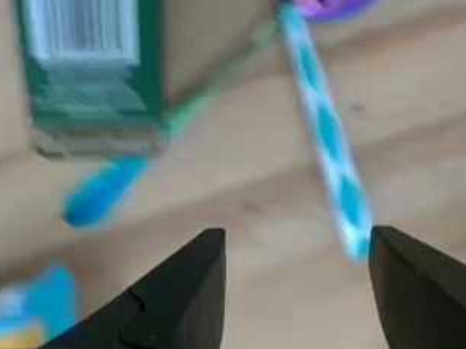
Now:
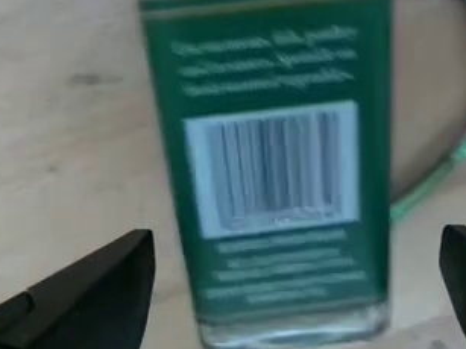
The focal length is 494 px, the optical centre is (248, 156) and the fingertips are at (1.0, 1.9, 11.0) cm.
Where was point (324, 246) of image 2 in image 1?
[115, 79]
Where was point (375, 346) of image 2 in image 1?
[201, 204]
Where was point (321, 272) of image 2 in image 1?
[115, 98]
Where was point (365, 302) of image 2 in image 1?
[148, 124]
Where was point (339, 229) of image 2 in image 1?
[126, 69]
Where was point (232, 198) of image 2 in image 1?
[56, 35]
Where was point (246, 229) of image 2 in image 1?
[64, 59]
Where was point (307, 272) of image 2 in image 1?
[105, 97]
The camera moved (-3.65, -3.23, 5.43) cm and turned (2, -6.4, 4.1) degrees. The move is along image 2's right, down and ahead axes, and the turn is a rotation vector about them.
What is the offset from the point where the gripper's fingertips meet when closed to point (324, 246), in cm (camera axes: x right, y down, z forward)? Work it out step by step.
Match in image 1: (115, 79)
Lens distortion: small
Without the rotation = (115, 79) rotated by (-2, 6.4, -4.1) degrees = (169, 106)
Parallax in x = 169 - 324 = -155 px
Pixels from centre = 169 - 248 = -79 px
Depth = (focal length · move right - pixels from centre · move ahead) / parallax = (494 · (-3.65) - (-79) · 5.43) / (-155) = (-1803.1 - (-428.97)) / (-155) = -1374.13 / (-155) = 8.9 cm
Right of the camera = (x - centre x) · depth / focal length = (324 - 248) · 8.9 / 494 = 1.4 cm
Down from the camera = (y - centre y) · depth / focal length = (246 - 156) · 8.9 / 494 = 1.6 cm
From the fingertips = (right, down, depth) - fingertips = (1.4, 1.6, 8.9) - (1.0, 1.9, 11.0) = (0.4, -0.3, -2.1) cm
If I closed now, would that point be between the fingertips? yes
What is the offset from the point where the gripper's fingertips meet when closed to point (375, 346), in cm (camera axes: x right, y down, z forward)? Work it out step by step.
Match in image 1: (201, 204)
Lens distortion: small
Without the rotation = (201, 204) rotated by (-2, 6.4, -4.1) degrees = (260, 223)
Parallax in y = 223 - 346 = -123 px
Pixels from centre = 223 - 156 = 67 px
Depth = (focal length · move down - pixels from centre · move ahead) / parallax = (494 · (-3.23) - 67 · 5.43) / (-123) = (-1595.62 - 363.81) / (-123) = -1959.43 / (-123) = 15.9 cm
Right of the camera = (x - centre x) · depth / focal length = (375 - 248) · 15.9 / 494 = 4.1 cm
Down from the camera = (y - centre y) · depth / focal length = (346 - 156) · 15.9 / 494 = 6.1 cm
From the fingertips = (right, down, depth) - fingertips = (4.1, 6.1, 15.9) - (1.0, 1.9, 11.0) = (3.1, 4.2, 4.9) cm
If I closed now, would that point be between the fingertips? no
